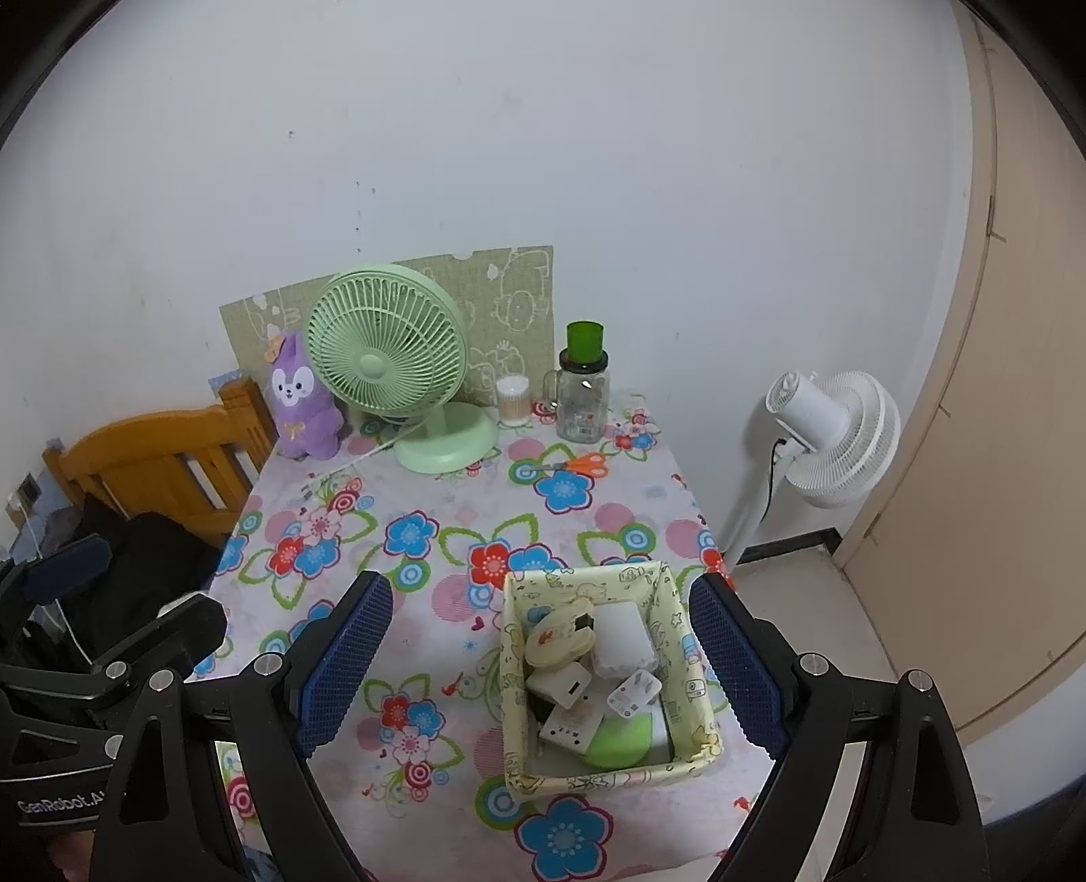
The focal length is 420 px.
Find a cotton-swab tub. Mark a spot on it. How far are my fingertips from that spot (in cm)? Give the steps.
Where the fingertips would meet: at (543, 579), depth ≈ 12.9 cm
Cotton-swab tub: at (513, 401), depth ≈ 67.2 cm
Ahead = object depth − fingertip depth = 67.2 − 12.9 = 54.3 cm
Right of the fingertips ≈ -4.3 cm
Down from the fingertips ≈ -13.8 cm
Straight-line distance = √(ahead² + right² + down²) = √(54.3² + (-4.3)² + (-13.8)²) = 56.2 cm
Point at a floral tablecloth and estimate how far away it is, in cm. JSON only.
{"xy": [435, 543], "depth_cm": 52.0}
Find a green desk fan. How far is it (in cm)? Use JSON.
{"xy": [394, 367], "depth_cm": 45.7}
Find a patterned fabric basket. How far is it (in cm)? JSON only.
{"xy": [691, 703], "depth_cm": 27.5}
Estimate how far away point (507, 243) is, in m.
0.58
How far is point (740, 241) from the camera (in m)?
0.59
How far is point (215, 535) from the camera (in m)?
0.85
